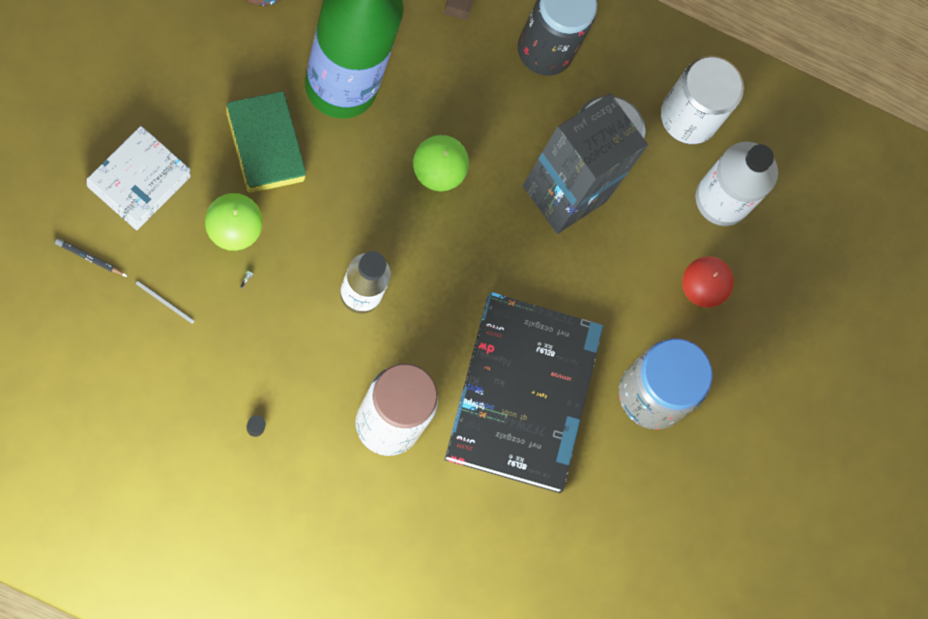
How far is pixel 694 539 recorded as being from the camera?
234.1 centimetres

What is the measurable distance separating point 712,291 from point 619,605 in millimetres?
382

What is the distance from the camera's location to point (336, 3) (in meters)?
2.17

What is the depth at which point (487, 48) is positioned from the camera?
8.066 feet

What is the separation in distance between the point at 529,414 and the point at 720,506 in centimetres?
25.0

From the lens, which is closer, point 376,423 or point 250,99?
point 376,423

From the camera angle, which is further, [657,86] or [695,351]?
[657,86]

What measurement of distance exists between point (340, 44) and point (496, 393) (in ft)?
1.45

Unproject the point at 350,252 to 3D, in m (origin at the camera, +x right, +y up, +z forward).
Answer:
(-0.133, 0.066, 2.364)

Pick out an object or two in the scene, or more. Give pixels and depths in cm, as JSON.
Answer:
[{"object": "pencil", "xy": [88, 256], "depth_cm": 230.5}]

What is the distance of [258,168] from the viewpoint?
7.698 ft

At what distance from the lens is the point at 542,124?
8.020 ft

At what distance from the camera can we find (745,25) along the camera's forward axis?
340.3 cm

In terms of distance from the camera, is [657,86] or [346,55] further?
[657,86]

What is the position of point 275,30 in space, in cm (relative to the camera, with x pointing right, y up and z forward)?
(-22.5, 33.4, 242.1)

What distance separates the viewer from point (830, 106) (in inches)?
98.92

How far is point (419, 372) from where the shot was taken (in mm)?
2181

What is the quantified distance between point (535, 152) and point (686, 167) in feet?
0.62
